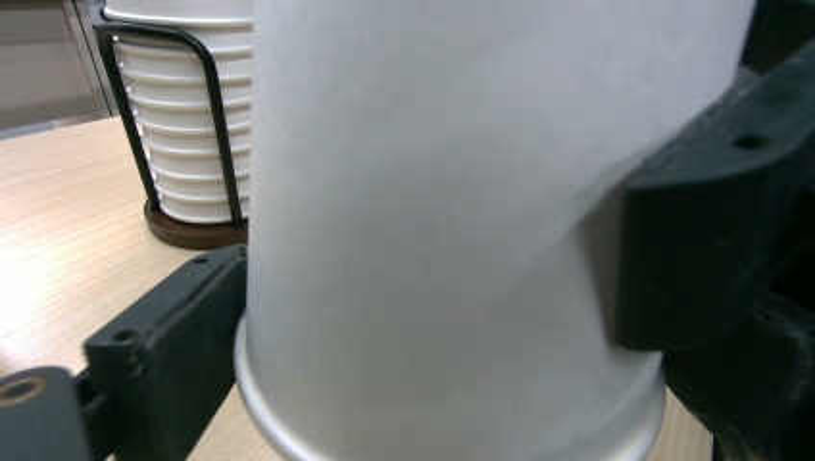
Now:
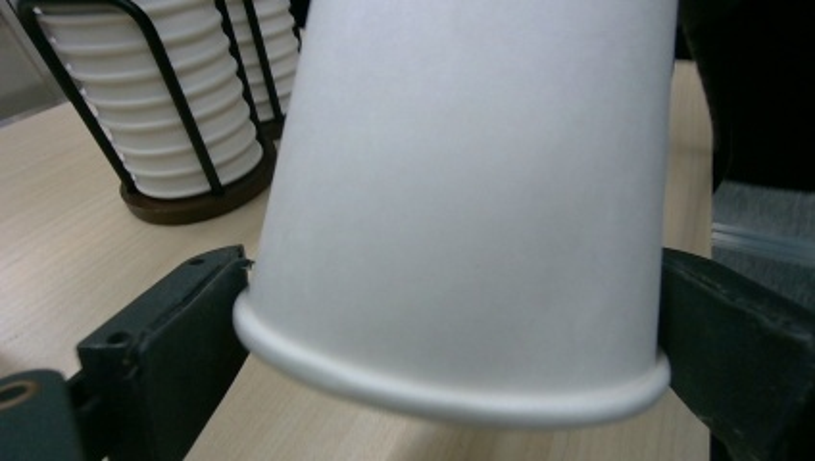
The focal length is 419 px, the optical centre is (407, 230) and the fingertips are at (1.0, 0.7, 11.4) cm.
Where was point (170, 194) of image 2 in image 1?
[191, 219]
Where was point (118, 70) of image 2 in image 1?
[172, 99]
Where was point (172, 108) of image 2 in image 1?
[213, 140]
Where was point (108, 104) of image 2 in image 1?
[155, 127]
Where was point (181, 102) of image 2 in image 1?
[223, 136]
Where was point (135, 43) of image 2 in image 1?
[195, 78]
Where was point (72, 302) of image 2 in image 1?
[72, 308]
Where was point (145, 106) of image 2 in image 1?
[188, 134]
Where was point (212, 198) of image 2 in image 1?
[230, 229]
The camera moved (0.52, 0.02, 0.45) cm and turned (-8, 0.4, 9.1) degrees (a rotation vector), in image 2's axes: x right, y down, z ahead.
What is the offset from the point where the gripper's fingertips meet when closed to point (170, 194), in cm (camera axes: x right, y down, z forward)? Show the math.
Same point in image 1: (191, 219)
Lens distortion: small
Without the rotation = (191, 219) rotated by (8, -0.4, -9.1) degrees = (182, 195)
Shift in x = 182 - 170 = 12 px
Pixels from centre = 182 - 407 = -225 px
Depth = (focal length * move right - pixels from centre * move ahead) / shift = (419 * 0.52 - (-225) * 0.45) / 12 = (217.88 - (-101.25)) / 12 = 319.13 / 12 = 26.6 cm
Right of the camera ≈ -15.2 cm
Down from the camera ≈ -2.3 cm
From the fingertips = (right, down, depth) - fingertips = (-15.2, -2.3, 26.6) - (1.0, 0.7, 11.4) = (-16.2, -3.0, 15.2) cm
Between the fingers? no
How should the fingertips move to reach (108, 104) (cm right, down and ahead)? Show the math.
Same point in image 1: (155, 127)
Lens distortion: small
Without the rotation = (155, 127) rotated by (8, -0.4, -9.1) degrees = (123, 106)
Shift in x = 123 - 108 = 15 px
Pixels from centre = 123 - 407 = -284 px
Depth = (focal length * move right - pixels from centre * move ahead) / shift = (419 * 0.52 - (-284) * 0.45) / 15 = (217.88 - (-127.8)) / 15 = 345.68 / 15 = 23.0 cm
Right of the camera ≈ -16.6 cm
Down from the camera ≈ -7.1 cm
From the fingertips = (right, down, depth) - fingertips = (-16.6, -7.1, 23.0) - (1.0, 0.7, 11.4) = (-17.6, -7.8, 11.6) cm
Between the fingers? no
